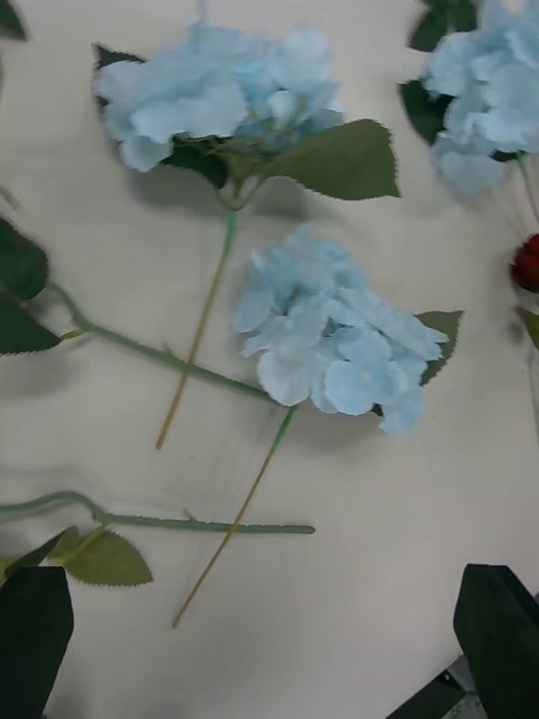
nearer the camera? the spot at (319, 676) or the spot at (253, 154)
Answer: spot at (253, 154)
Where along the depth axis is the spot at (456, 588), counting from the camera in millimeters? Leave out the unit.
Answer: 433
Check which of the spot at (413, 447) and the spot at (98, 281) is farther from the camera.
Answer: spot at (413, 447)
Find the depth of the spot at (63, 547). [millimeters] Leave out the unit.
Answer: 269
